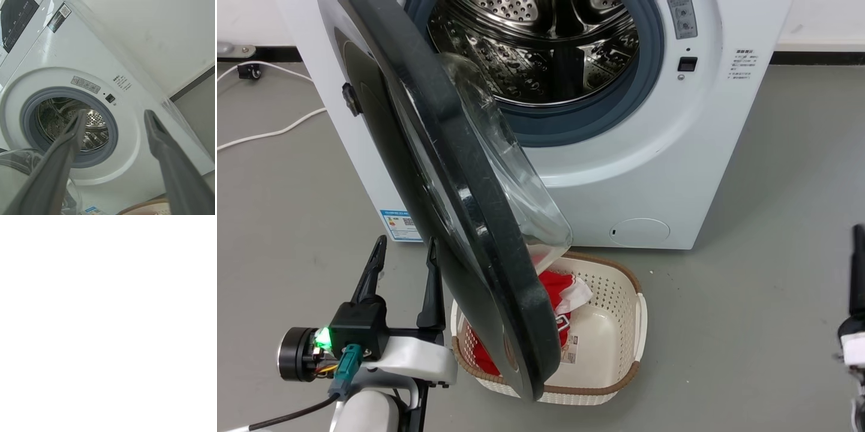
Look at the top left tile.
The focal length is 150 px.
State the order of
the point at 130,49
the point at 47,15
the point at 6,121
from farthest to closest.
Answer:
1. the point at 130,49
2. the point at 6,121
3. the point at 47,15

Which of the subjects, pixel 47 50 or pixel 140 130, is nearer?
pixel 47 50

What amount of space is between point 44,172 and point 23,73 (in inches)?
17.25

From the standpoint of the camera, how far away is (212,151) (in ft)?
1.980

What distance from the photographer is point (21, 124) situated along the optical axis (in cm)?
54.7

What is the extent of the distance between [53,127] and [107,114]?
0.494 metres

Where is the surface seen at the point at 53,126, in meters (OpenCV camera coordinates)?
(-0.310, 0.106, 0.856)

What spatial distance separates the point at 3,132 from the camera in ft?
1.797

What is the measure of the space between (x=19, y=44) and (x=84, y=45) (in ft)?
0.589

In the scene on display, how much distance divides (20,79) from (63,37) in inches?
7.54

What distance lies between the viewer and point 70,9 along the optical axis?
1.121 feet

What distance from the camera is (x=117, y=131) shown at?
0.512m

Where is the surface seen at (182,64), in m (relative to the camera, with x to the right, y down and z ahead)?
(0.474, -0.274, 0.924)

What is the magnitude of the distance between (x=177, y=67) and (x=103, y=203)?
34.67 inches

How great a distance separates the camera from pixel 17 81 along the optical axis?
45.1 cm

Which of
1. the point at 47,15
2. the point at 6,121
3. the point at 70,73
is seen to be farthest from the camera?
the point at 6,121

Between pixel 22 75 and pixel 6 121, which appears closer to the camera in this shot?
pixel 22 75

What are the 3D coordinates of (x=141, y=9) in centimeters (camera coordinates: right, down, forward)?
(19.2, -55.1, 81.3)

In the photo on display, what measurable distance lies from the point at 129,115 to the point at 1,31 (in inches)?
16.78

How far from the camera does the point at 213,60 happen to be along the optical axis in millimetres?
888

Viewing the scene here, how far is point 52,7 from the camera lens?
34.7cm

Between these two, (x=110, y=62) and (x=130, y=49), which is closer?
(x=110, y=62)

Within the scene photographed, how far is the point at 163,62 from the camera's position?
0.930 metres
